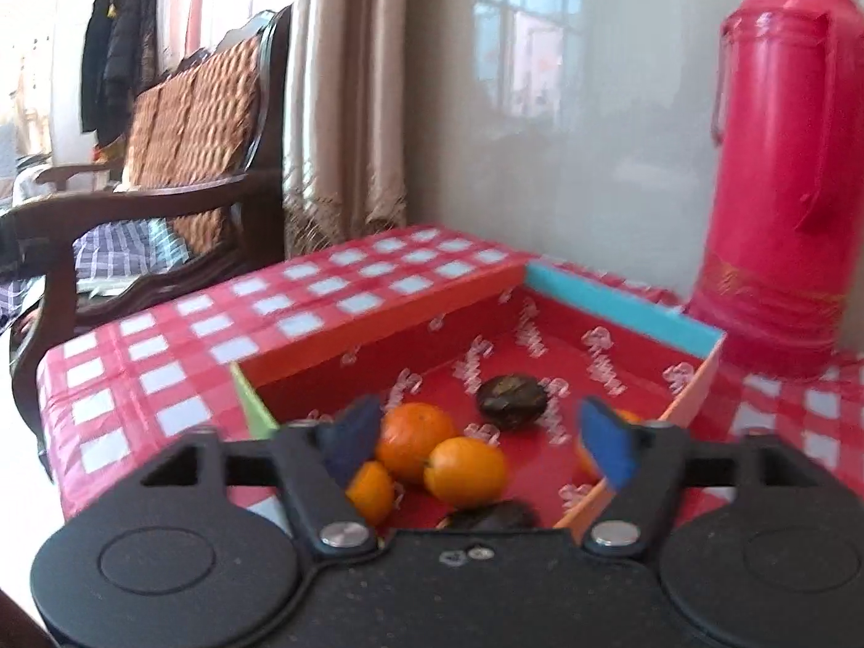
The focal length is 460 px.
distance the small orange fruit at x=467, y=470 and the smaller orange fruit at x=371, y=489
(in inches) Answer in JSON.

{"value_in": 1.7}

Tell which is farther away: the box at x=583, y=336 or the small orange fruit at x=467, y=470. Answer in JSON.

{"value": "box"}

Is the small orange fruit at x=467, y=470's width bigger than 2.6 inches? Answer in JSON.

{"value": false}

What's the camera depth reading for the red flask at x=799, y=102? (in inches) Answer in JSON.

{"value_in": 9.7}

